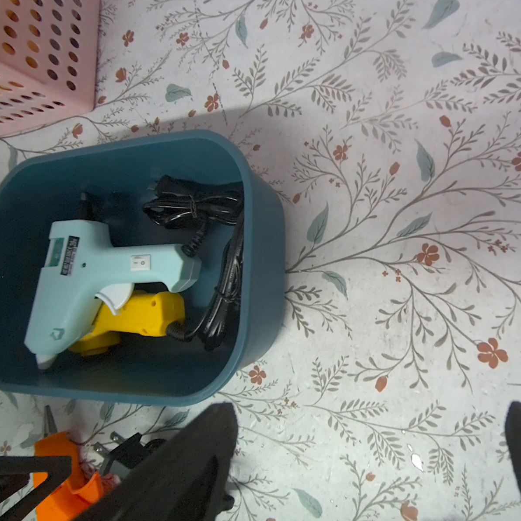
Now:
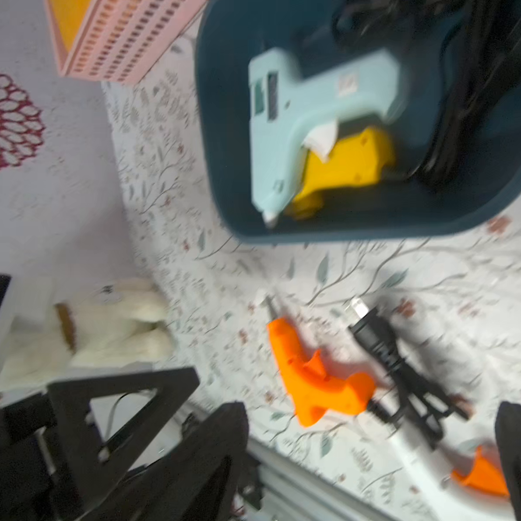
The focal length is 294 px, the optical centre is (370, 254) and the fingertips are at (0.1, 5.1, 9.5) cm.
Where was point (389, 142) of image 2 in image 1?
[177, 304]
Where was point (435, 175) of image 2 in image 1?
[209, 337]
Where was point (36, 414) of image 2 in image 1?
out of view
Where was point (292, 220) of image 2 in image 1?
[76, 357]
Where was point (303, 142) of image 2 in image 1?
[95, 296]
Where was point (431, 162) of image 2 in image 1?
[206, 326]
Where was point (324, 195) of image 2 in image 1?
[120, 335]
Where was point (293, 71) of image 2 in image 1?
[97, 238]
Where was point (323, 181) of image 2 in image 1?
[114, 327]
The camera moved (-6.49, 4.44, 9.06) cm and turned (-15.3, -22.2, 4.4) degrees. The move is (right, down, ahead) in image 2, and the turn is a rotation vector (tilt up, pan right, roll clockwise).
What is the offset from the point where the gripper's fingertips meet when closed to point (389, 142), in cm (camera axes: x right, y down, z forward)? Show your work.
Match in image 1: (177, 304)
Lens distortion: small, but non-square pixels can throw off triangulation
Depth ≈ 20.0 cm
Right of the camera ≈ 1.3 cm
Down from the camera ≈ -7.1 cm
From the fingertips = (right, down, depth) - fingertips = (1.3, -7.1, 20.0) - (0.1, 5.1, 9.5) = (1.2, -12.2, 10.5) cm
Between the fingers? no
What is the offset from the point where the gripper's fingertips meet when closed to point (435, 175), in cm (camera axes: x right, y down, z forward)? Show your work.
Match in image 1: (209, 337)
Lens distortion: small
Corrected for the turn = (209, 337) rotated by (15.3, 22.2, -4.4) degrees = (343, 257)
Shift in x = 343 - 435 = -92 px
Pixels from centre = 343 - 370 = -27 px
Depth = (focal length * move right - pixels from centre * move ahead) / shift = (294 * (-6.49) - (-27) * 9.06) / (-92) = (-1908.06 - (-244.62)) / (-92) = -1663.44 / (-92) = 18.1 cm
Right of the camera ≈ 4.0 cm
Down from the camera ≈ -4.5 cm
From the fingertips = (right, down, depth) - fingertips = (4.0, -4.5, 18.1) - (0.1, 5.1, 9.5) = (3.9, -9.6, 8.6) cm
Between the fingers? no
